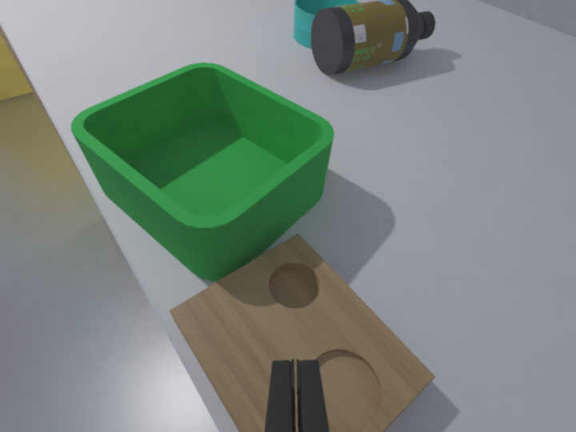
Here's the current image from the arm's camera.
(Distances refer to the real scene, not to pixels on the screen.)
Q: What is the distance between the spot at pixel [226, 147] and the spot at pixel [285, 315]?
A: 6.5 inches
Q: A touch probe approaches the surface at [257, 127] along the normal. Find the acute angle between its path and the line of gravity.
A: 90 deg
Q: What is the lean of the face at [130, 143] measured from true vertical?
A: 0 deg
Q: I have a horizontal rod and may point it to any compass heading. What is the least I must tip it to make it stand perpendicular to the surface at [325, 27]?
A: 0 deg
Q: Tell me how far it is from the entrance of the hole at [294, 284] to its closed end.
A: 0.4 inches
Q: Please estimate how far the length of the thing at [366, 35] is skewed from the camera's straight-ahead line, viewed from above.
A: 59 deg
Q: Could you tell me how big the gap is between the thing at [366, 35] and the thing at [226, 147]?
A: 5.1 inches
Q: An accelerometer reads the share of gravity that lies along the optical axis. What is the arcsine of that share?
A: 50 deg
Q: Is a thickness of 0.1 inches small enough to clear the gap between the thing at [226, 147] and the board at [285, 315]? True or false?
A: true
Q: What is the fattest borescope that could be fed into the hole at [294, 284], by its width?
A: 1.2 inches
